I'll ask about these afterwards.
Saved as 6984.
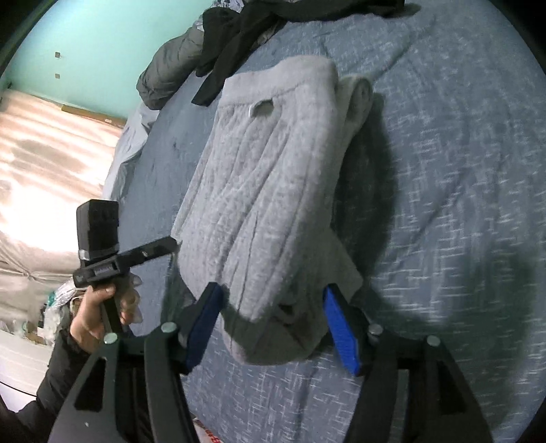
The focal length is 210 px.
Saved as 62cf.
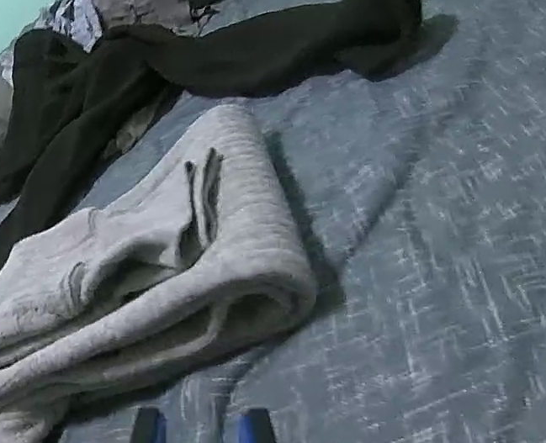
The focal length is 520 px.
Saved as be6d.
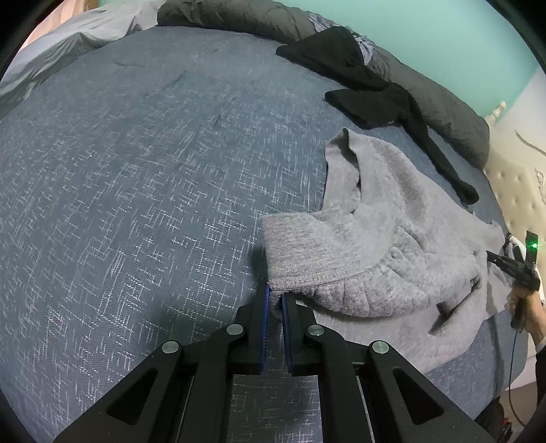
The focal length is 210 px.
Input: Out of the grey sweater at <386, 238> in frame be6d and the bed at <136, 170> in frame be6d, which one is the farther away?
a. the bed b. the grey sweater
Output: b
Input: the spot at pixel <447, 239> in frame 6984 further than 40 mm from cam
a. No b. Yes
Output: b
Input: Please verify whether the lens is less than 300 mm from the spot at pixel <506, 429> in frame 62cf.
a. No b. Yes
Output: b
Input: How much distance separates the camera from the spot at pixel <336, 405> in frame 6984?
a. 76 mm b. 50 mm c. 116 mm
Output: c
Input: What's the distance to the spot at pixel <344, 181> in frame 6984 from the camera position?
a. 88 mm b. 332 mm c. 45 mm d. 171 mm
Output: d
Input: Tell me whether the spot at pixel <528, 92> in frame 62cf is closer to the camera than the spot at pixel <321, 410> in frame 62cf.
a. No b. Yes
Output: a
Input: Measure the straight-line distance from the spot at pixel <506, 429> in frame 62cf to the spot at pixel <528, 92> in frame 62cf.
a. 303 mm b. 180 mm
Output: b
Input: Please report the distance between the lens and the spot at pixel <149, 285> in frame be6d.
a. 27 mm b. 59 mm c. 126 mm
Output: c
